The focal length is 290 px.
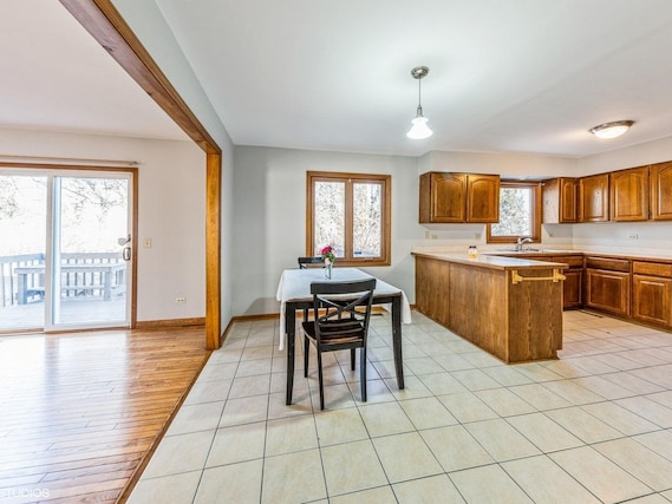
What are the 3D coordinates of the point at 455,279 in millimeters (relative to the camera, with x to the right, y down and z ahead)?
(1478, 336, 3639)

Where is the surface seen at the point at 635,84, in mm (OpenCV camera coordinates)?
(2504, -1402, 2482)

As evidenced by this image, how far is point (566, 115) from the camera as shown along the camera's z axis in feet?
10.2

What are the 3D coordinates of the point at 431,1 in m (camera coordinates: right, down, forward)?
(0.51, -1.34, 1.57)

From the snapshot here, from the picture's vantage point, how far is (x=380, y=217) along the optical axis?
462 cm

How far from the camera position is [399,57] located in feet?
6.75

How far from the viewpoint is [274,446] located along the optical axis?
1.73 metres

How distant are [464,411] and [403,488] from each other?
849mm

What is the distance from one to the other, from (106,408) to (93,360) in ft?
3.42

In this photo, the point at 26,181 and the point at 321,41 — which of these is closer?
the point at 321,41

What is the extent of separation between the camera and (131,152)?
11.9ft

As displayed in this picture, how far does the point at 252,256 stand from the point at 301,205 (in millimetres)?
1029

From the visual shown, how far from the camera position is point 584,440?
1.79 metres

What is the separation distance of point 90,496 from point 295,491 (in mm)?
1005

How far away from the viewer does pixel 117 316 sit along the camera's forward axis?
3.85 metres

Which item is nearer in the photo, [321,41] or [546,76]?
[321,41]

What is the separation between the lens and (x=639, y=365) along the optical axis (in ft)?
9.11

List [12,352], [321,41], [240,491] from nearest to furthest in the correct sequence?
[240,491] < [321,41] < [12,352]

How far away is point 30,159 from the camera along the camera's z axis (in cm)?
336

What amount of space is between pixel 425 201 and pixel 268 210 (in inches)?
93.6

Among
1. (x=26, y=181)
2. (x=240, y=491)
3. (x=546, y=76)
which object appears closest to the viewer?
(x=240, y=491)

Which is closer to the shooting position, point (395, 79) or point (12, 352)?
point (395, 79)

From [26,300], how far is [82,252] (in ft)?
4.27
